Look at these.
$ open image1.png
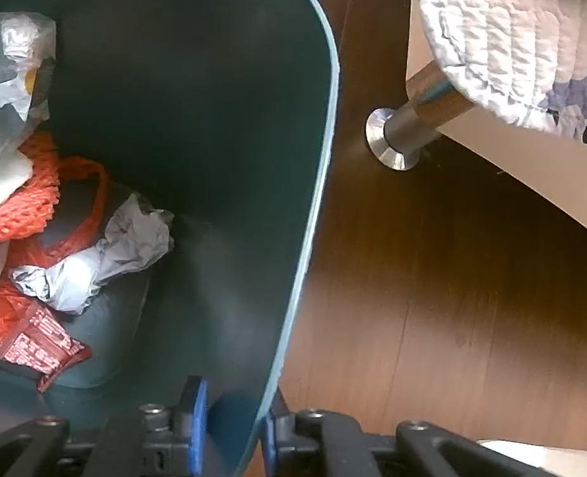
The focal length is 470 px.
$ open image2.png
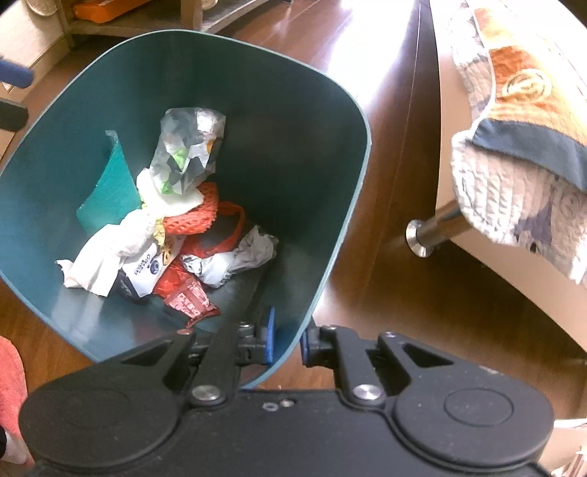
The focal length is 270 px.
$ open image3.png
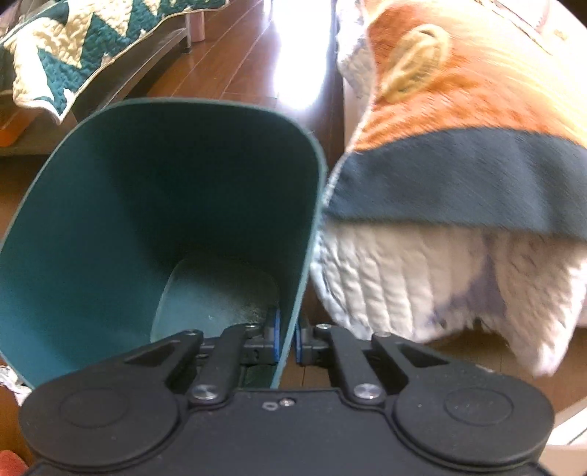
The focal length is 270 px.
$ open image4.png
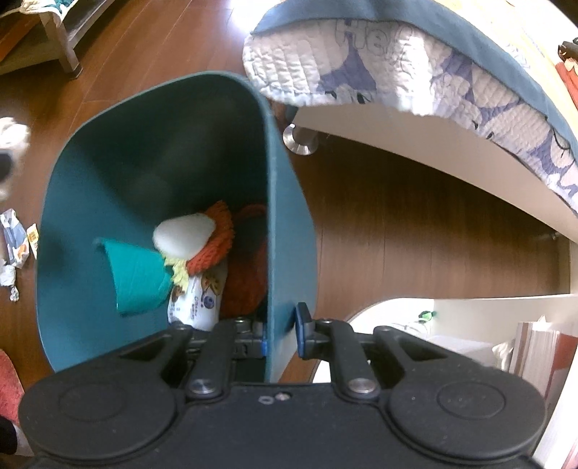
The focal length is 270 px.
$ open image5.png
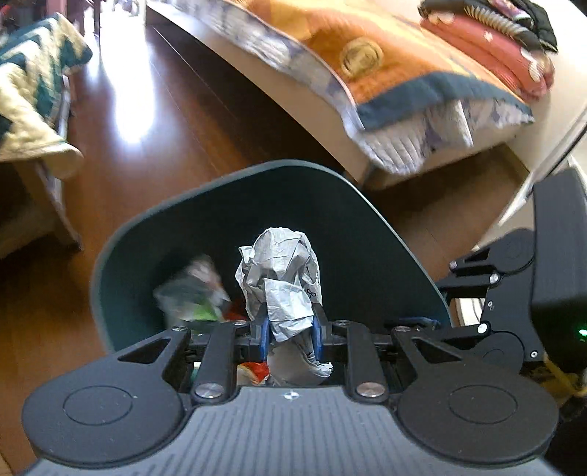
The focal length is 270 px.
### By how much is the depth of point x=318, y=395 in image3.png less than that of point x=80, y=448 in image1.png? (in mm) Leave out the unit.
21

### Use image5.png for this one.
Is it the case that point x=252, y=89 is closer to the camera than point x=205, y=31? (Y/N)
N.

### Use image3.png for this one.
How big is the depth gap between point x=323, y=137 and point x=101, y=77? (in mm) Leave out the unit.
263

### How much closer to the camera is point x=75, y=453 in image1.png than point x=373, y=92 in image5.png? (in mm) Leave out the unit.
266

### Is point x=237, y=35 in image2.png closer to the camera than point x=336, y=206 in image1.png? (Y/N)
N.

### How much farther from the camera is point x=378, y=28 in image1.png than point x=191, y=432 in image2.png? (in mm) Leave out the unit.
537

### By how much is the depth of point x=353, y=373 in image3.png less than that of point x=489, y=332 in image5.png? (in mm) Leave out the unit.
116

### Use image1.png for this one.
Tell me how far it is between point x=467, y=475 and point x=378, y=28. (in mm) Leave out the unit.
607

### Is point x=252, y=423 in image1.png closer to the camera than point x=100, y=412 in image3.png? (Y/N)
N.

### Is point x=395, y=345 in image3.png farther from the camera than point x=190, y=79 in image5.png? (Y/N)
N.

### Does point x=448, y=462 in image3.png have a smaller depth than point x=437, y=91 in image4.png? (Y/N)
Y.

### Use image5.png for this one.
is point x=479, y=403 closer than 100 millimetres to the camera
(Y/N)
Y.

